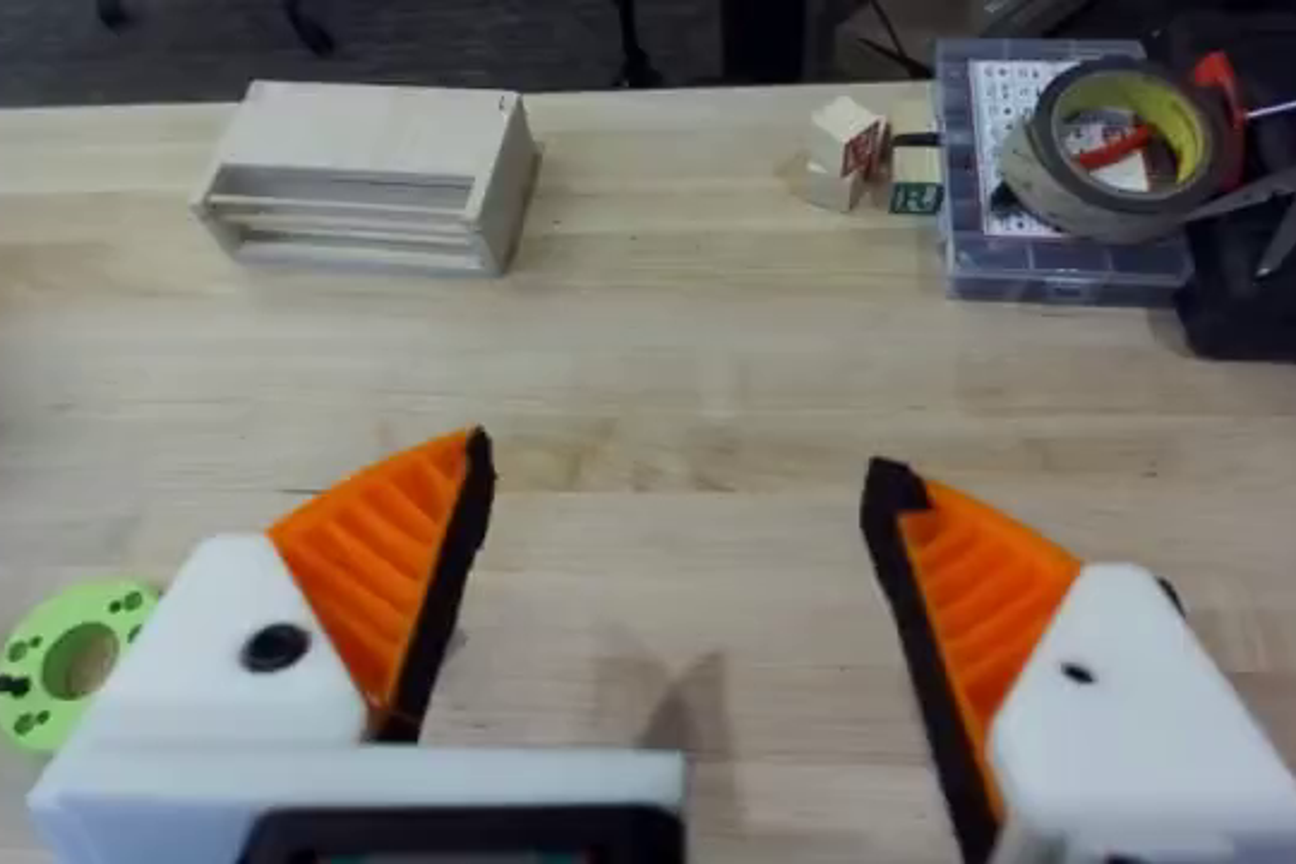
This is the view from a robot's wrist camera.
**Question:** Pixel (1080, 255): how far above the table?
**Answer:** 0.036 meters

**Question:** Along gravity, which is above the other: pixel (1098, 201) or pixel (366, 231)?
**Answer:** pixel (1098, 201)

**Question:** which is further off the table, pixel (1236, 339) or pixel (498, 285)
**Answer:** pixel (1236, 339)

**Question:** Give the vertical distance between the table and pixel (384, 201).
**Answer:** 0.037 meters

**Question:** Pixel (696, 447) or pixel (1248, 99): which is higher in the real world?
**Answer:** pixel (1248, 99)

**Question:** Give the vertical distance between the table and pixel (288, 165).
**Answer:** 0.054 meters

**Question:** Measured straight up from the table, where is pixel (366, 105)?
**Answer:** 0.054 meters

